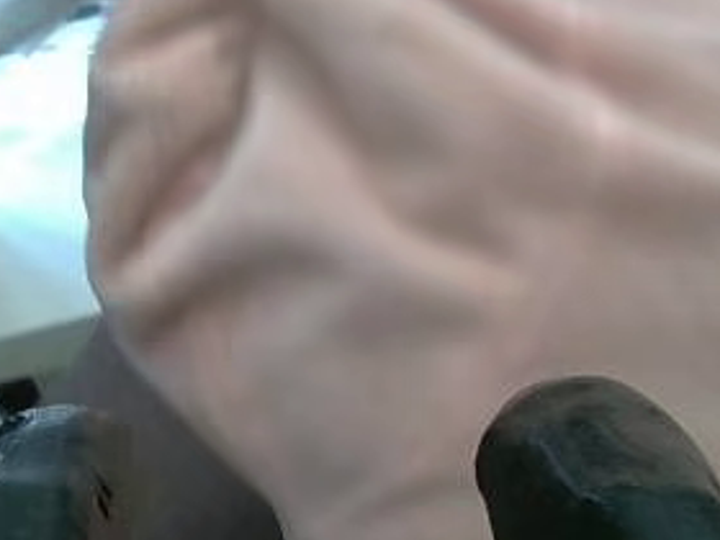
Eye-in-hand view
distance from camera to the spot at (420, 513)? Roughly 9.4 in.
depth from camera for the spot at (371, 204) Roughly 8.9 in.
what is distance of the spot at (171, 137) to the camera Roughly 9.2 in.
Tell me if the spot at (417, 29) is beyond 7.1 in from the camera. Yes.
I need the actual distance from the spot at (420, 513) to the spot at (461, 129), not the on-screen one. Roughly 3.4 in.
